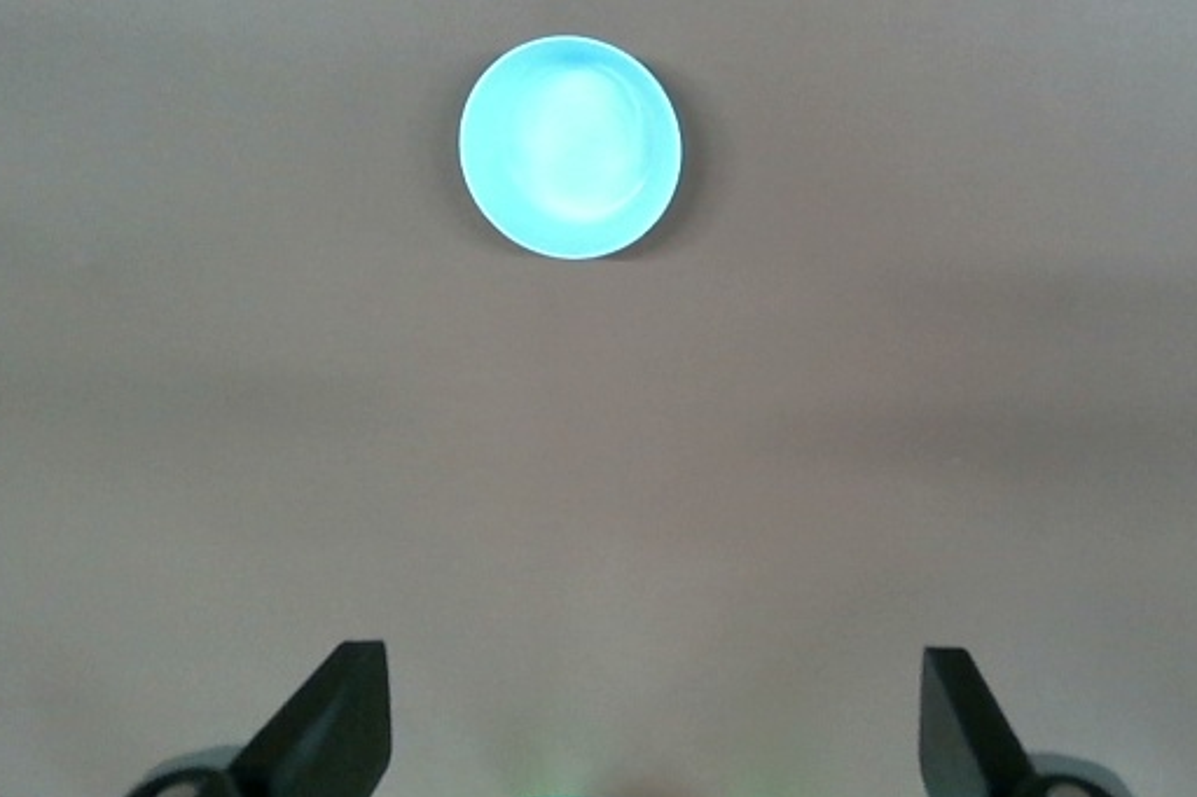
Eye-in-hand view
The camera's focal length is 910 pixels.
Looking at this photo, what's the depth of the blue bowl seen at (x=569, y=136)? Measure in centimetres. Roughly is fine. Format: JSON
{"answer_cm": 53}
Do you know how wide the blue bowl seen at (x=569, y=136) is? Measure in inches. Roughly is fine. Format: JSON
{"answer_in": 5}
